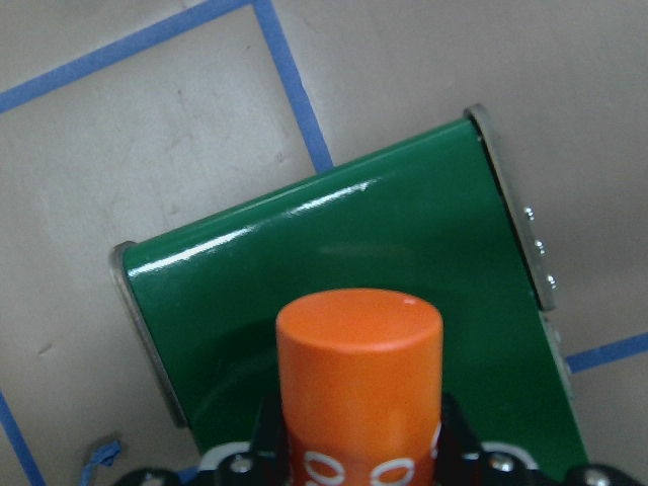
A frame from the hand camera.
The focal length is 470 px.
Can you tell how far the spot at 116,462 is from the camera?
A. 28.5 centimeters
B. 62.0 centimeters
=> A.
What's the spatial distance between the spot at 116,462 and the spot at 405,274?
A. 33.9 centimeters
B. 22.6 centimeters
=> B.
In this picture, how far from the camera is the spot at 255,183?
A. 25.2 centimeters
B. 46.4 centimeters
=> A.
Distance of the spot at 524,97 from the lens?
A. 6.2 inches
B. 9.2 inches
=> B.
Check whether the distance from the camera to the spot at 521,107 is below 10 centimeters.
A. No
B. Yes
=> A.
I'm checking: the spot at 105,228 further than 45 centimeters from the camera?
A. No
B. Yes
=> A.
